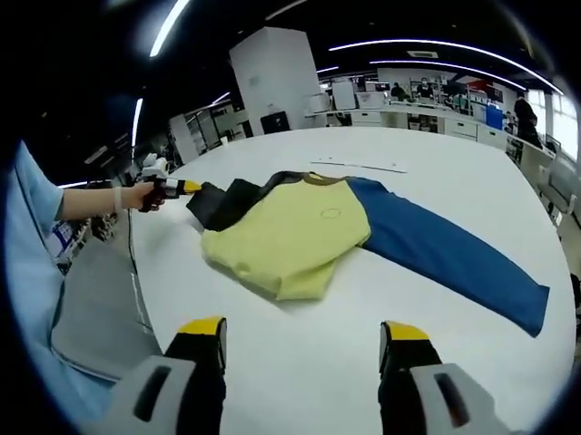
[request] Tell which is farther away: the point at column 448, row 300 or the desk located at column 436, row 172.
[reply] the desk located at column 436, row 172
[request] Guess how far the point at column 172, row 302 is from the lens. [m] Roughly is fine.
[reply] roughly 0.23 meters
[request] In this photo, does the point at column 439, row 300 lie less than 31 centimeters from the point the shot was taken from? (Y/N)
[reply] Y
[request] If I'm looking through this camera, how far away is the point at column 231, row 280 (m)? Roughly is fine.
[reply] roughly 0.25 meters
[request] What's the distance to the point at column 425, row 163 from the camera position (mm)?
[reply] roughly 415 millimeters
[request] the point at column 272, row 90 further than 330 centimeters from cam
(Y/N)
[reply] N
